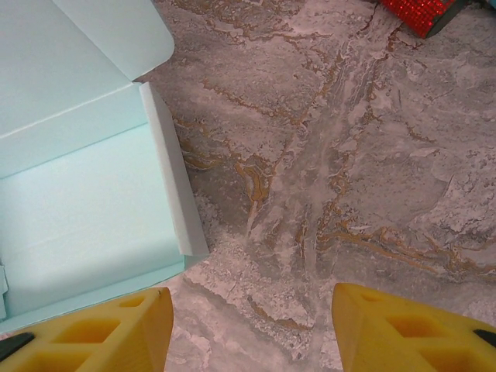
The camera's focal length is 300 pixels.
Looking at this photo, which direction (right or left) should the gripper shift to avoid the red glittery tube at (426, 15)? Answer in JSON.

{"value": "left"}

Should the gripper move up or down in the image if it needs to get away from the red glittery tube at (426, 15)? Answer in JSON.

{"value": "down"}

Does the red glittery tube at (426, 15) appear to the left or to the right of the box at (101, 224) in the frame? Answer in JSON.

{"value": "right"}

